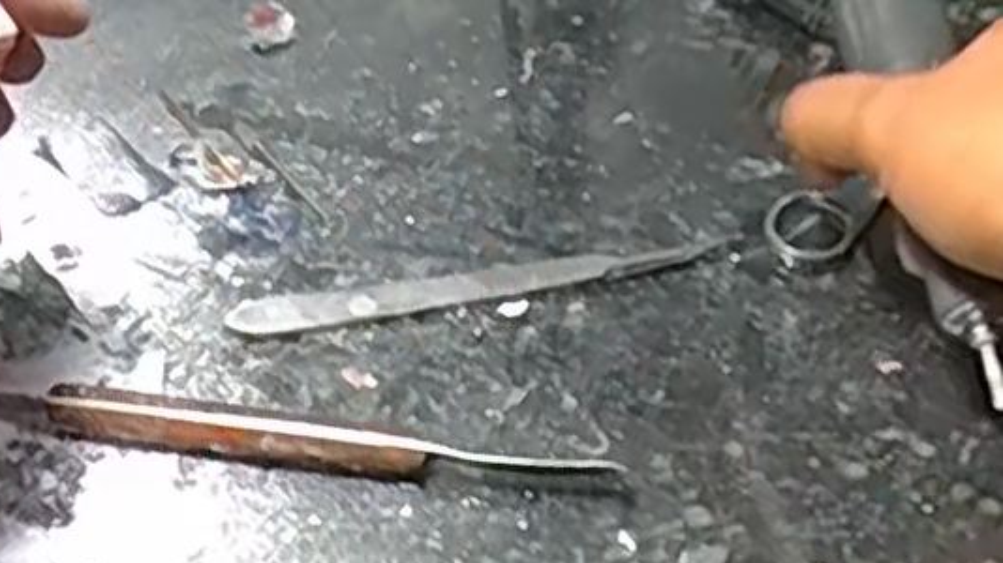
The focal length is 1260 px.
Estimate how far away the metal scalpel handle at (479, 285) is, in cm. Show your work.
Endpoints: (224, 323), (693, 259)
Real size ~ 12.5 cm
Apparent size = sqrt((693 - 224)**2 + (323 - 259)**2) = 473 px
Distance = focal length * real size / apparent size = 1260 * 12.5 / 473 = 33.3 cm
